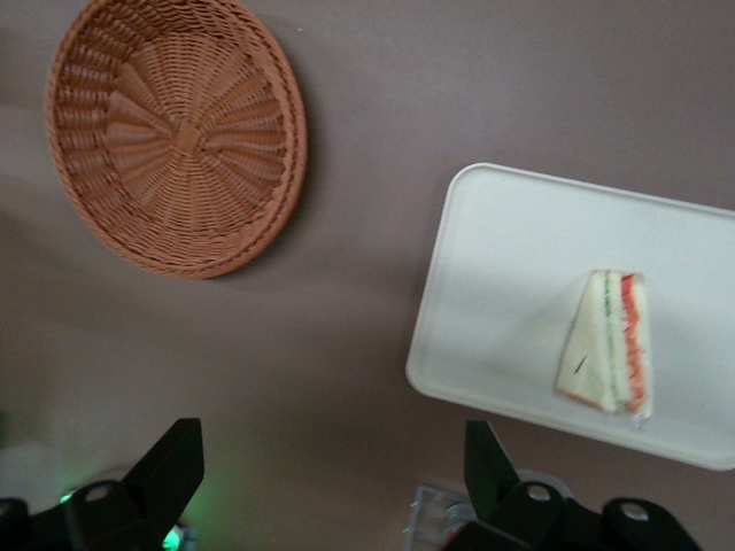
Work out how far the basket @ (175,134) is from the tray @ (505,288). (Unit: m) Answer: 0.403 meters
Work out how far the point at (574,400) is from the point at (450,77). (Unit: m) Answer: 0.373 meters
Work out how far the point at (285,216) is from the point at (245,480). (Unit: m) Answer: 0.389 meters
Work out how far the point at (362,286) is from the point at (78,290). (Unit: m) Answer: 0.384 meters
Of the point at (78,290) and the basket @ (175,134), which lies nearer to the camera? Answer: the basket @ (175,134)
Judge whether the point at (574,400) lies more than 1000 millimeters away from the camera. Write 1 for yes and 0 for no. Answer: 0
